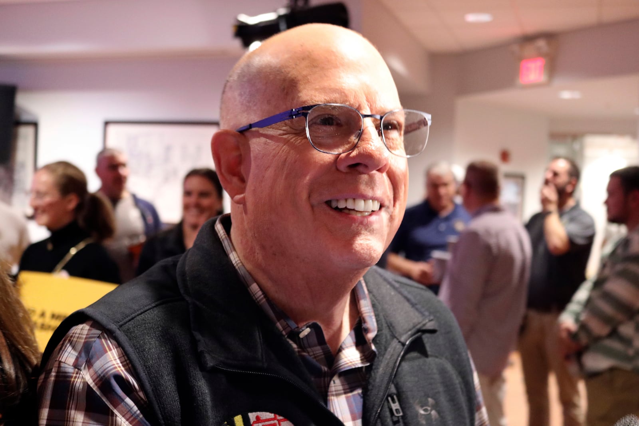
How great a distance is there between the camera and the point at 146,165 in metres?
4.66

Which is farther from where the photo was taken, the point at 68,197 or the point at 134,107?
the point at 134,107

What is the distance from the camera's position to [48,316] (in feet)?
5.33

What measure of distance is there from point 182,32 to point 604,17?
2955mm

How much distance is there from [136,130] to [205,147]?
0.61 m

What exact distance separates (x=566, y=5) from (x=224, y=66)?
2654 millimetres

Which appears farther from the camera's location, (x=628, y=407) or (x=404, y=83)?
(x=404, y=83)

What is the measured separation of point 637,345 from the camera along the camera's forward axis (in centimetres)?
216

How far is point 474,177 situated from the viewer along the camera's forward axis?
3.18m

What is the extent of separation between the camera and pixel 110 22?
404 cm

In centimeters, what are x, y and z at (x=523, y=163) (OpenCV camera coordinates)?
(291, -71, 780)

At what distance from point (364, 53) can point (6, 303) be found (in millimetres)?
750

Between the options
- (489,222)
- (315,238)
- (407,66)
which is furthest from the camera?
(407,66)

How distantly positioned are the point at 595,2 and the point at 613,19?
1.27 feet

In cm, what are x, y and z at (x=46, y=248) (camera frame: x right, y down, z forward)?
(-120, 16, 242)

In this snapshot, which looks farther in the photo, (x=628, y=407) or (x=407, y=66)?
(x=407, y=66)

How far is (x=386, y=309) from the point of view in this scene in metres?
1.12

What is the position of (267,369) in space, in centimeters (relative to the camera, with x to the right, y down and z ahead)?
(-9, 26, 89)

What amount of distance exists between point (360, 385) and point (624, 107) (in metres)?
5.01

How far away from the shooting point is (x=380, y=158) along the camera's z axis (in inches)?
38.2

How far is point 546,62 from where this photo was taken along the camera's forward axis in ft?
16.3

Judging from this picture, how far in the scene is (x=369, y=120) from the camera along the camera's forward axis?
0.97 meters

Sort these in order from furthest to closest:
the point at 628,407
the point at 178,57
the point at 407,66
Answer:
the point at 407,66 → the point at 178,57 → the point at 628,407
